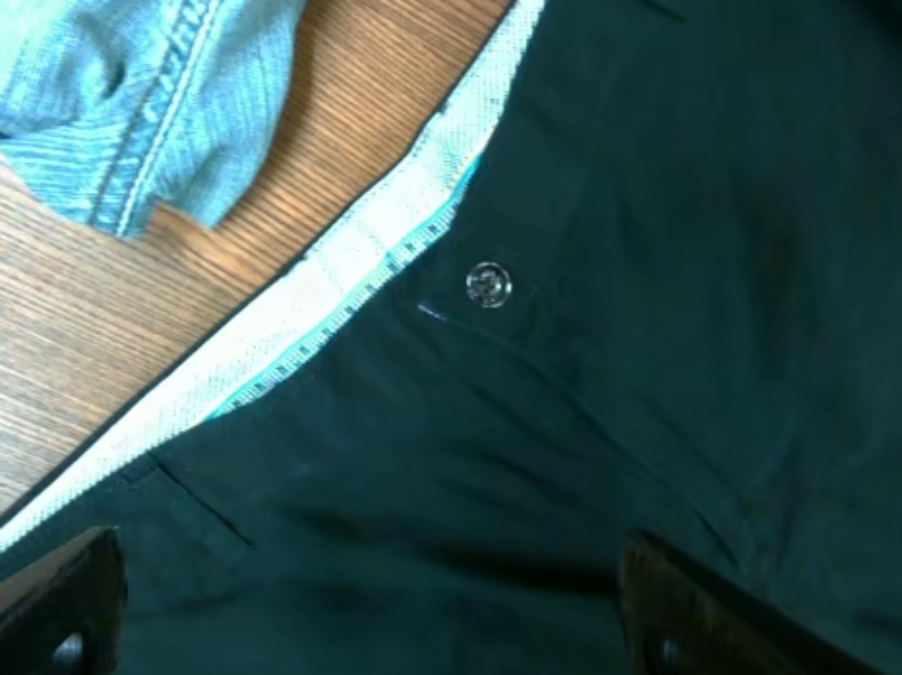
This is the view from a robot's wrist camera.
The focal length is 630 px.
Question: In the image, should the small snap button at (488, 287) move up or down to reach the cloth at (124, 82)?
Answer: up

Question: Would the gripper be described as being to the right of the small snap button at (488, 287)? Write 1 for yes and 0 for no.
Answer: 0

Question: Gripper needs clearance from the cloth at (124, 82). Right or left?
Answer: right

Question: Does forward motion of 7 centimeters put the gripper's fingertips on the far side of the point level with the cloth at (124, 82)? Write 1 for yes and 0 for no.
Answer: 0

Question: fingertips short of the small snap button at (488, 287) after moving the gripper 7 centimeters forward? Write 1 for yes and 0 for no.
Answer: 1

